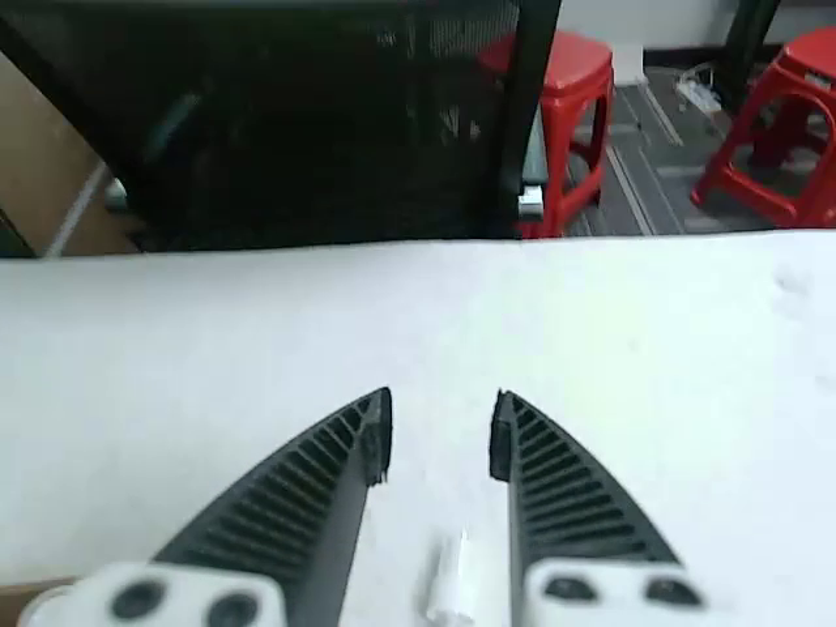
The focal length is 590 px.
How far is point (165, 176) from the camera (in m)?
0.62
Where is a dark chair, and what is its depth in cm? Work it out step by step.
Location: (327, 118)
Endpoints: (73, 126), (530, 126)
Apparent size = 530 - 73 = 457 px
Physical size ~ 44.2 cm
Distance from the camera = focal length * physical size / apparent size = 590 * 44.2 / 457 = 57.1 cm
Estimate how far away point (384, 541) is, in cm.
31.6
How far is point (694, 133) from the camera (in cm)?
195.5
